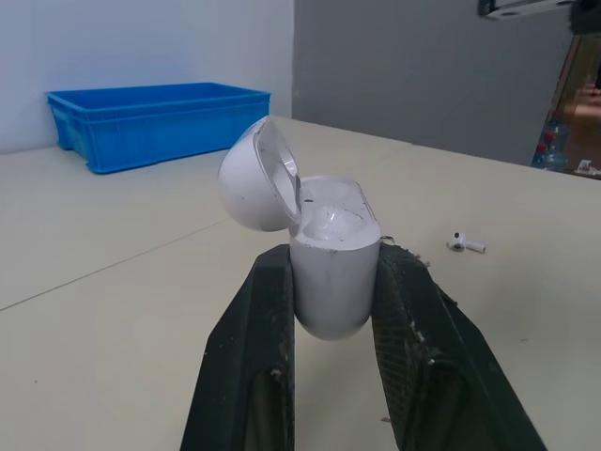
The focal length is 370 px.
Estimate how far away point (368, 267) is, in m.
0.08
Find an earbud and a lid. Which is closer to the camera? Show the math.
Earbud: at (457, 244), depth ≈ 31.9 cm
Lid: at (257, 178), depth ≈ 7.2 cm
Compare the depths: 7.2 < 31.9
Closer: lid
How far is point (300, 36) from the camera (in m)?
0.90
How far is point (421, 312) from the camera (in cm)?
6.6
